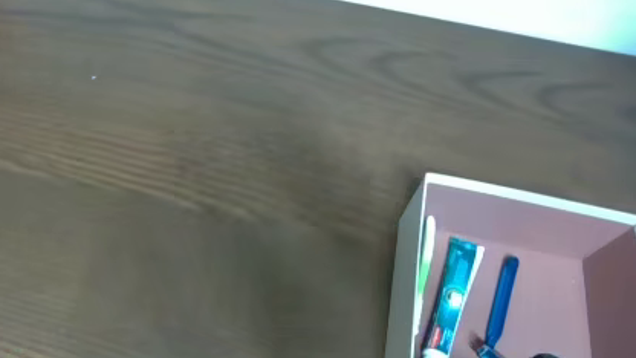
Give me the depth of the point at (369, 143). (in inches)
I'd say 22.1 in.

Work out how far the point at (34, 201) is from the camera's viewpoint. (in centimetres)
About 47.2 cm from the camera.

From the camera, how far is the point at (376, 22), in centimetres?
Maybe 66.8 cm.

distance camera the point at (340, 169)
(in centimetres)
Approximately 53.7 cm.

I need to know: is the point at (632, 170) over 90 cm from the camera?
no

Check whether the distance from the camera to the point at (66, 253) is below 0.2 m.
no

